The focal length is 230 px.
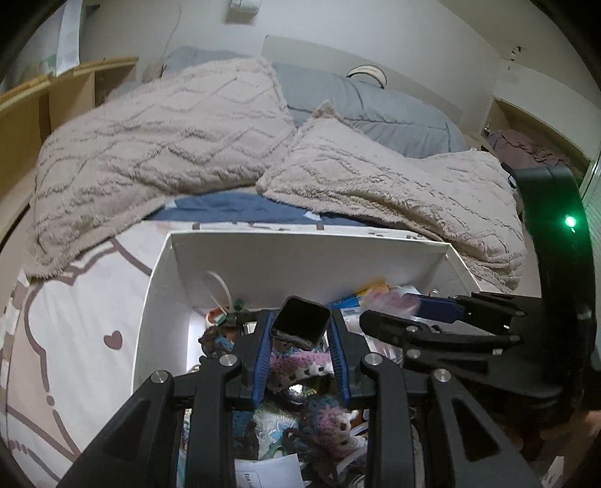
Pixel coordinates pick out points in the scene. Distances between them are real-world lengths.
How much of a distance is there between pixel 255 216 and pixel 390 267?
0.733 ft

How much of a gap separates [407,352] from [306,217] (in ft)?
1.054

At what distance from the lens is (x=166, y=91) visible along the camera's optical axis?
347 millimetres

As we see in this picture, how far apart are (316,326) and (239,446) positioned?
0.097 metres

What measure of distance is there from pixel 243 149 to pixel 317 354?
1.371ft

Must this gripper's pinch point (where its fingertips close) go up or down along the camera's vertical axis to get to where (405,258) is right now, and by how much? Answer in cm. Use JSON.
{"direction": "up", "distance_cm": 3.3}

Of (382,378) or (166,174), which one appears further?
(166,174)

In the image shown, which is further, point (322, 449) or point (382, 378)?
point (322, 449)

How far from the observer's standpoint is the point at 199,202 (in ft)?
1.195

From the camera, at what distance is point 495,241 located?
371 mm

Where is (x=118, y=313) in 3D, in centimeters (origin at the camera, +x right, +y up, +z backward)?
(-21.0, -6.5, -20.3)

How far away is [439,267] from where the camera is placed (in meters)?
0.256

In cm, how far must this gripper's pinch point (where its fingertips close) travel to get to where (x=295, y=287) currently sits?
11.1

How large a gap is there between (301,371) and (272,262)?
0.100m

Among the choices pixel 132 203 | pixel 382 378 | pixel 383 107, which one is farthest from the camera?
pixel 383 107

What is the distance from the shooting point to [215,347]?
0.147m

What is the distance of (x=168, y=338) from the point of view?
0.505 ft

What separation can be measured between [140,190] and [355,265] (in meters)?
0.341

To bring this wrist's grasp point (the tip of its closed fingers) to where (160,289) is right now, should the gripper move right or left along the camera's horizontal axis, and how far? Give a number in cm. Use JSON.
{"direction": "left", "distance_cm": 10.0}

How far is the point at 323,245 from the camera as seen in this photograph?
0.679 ft

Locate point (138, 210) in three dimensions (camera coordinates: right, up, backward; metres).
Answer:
(-0.255, 0.075, -0.300)

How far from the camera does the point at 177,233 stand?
0.167 metres

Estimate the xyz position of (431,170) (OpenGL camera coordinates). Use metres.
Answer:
(0.380, 0.248, -0.550)

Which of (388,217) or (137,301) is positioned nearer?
(137,301)

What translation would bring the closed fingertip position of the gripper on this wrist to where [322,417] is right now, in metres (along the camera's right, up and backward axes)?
(0.015, -0.063, 0.014)

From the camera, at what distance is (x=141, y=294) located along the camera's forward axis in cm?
23.0

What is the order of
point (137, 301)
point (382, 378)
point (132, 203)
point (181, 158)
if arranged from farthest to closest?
point (181, 158) > point (132, 203) > point (137, 301) > point (382, 378)
